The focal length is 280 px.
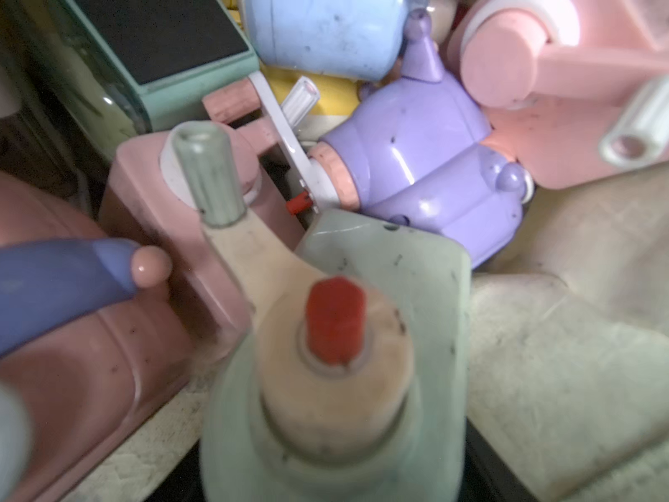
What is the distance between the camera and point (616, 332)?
8.5 cm

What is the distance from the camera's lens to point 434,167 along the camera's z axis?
0.110 m

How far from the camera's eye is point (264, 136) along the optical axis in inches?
4.44

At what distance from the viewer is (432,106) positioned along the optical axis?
0.109 meters

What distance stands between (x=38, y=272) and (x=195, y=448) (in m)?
0.049

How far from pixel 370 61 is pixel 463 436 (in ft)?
0.389

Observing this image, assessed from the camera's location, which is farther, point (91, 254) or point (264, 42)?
point (264, 42)

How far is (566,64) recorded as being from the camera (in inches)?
3.19

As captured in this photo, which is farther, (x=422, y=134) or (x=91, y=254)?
(x=422, y=134)

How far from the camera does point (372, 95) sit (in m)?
0.118

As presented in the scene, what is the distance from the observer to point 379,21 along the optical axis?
0.332ft

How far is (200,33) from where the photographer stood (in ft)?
0.353

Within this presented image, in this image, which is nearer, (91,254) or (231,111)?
(91,254)

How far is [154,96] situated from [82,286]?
0.220ft

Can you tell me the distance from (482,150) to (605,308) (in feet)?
0.216

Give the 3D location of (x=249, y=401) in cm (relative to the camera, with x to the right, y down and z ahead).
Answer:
(-1.7, 2.8, 5.6)

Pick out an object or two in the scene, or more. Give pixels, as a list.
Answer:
- pale green sharpener [379, 296]

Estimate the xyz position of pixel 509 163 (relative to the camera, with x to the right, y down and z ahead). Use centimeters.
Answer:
(6.9, -3.2, 10.9)
